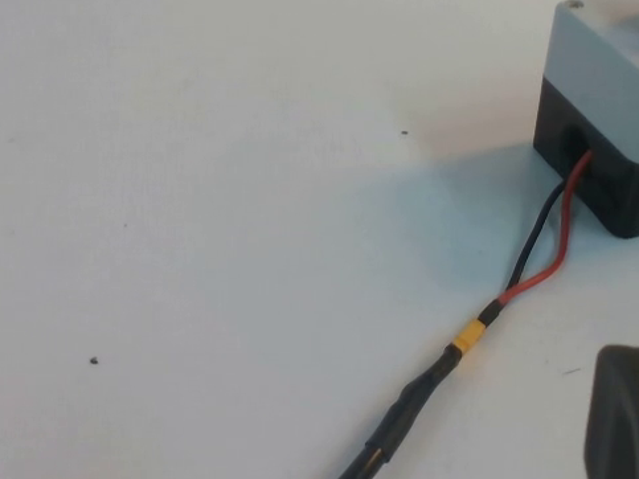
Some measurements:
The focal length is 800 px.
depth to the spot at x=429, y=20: 45 cm
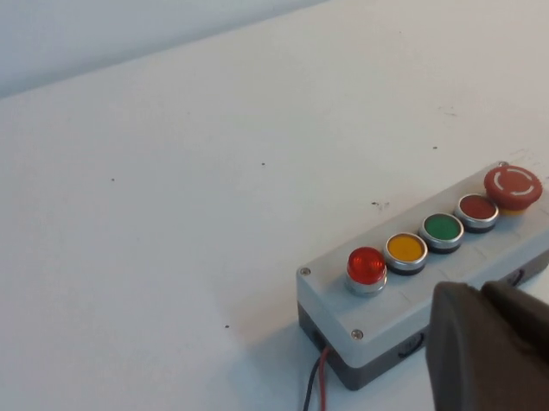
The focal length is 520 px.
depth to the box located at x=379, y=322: 33 cm
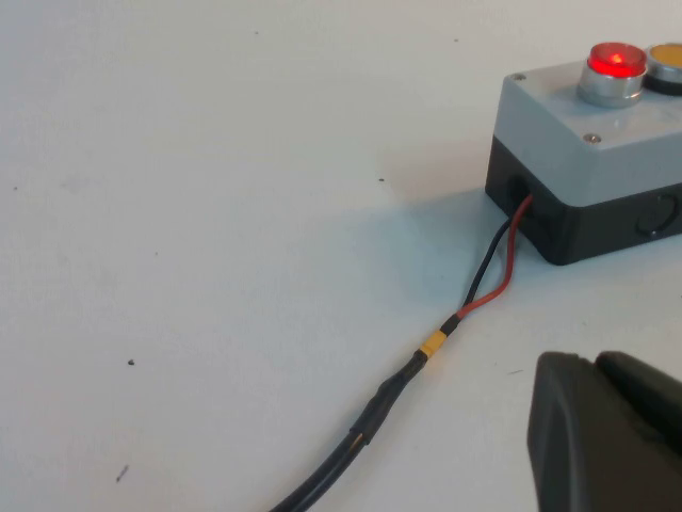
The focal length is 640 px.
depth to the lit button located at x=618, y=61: 28 cm
